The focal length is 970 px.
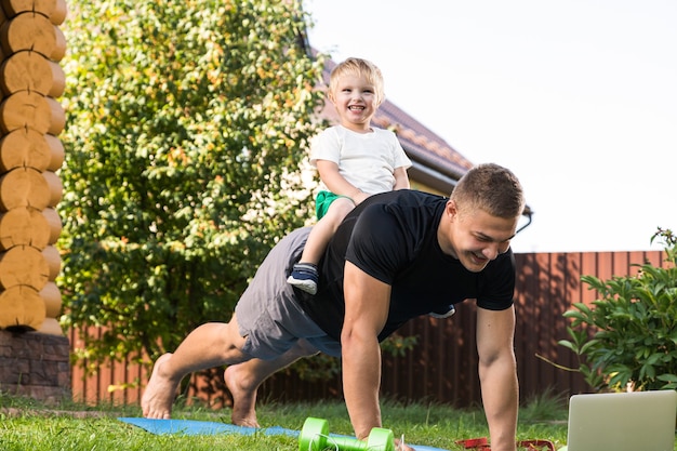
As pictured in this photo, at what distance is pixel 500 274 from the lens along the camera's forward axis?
3475mm

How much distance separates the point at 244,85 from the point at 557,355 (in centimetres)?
416

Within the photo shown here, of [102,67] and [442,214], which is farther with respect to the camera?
[102,67]

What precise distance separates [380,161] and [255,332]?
0.97 metres

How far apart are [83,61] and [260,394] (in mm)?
3986

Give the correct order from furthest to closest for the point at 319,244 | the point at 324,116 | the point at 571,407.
1. the point at 324,116
2. the point at 319,244
3. the point at 571,407

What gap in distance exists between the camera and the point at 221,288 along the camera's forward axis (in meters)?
9.84

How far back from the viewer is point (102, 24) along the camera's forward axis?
10.1 meters

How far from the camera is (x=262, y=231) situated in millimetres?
9203

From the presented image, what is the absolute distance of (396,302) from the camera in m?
3.63

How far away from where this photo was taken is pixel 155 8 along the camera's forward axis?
9773mm

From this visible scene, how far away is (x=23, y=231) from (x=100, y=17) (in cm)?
481

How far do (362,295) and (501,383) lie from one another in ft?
2.10

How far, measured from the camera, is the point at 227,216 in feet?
29.8

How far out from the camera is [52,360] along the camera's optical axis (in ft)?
20.2

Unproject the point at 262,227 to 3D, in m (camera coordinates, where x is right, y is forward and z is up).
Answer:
(-0.73, 9.28, -0.02)

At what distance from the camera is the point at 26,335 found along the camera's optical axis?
599 centimetres

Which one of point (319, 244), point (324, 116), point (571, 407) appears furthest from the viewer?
point (324, 116)

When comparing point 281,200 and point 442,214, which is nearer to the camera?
point 442,214

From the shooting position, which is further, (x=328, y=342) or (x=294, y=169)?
(x=294, y=169)

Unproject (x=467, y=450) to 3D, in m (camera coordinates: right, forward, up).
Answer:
(0.57, 4.31, -1.00)

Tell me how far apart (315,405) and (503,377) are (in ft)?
21.0

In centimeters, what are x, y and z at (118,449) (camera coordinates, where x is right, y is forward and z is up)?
(-71, 314, -72)
